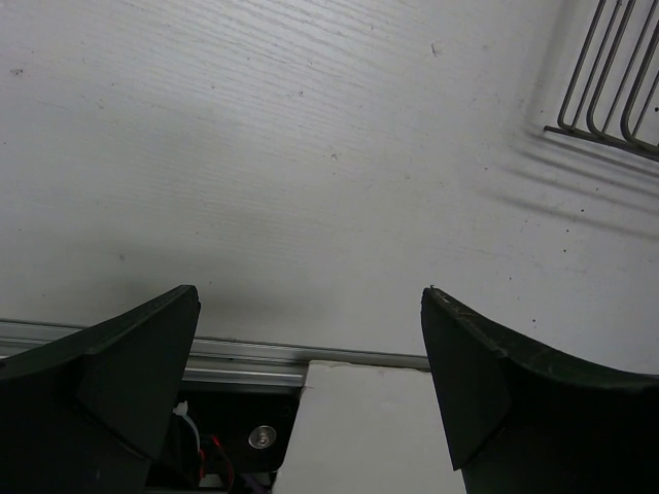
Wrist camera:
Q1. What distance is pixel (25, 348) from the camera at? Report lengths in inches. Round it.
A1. ~9in

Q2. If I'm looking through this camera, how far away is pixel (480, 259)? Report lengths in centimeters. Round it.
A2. ~31cm

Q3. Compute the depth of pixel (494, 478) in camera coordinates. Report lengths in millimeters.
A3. ~86mm

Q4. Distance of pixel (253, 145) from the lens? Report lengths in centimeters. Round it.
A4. ~24cm

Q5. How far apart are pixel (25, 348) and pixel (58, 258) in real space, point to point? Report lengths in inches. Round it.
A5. ~2in

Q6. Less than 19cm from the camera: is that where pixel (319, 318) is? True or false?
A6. False

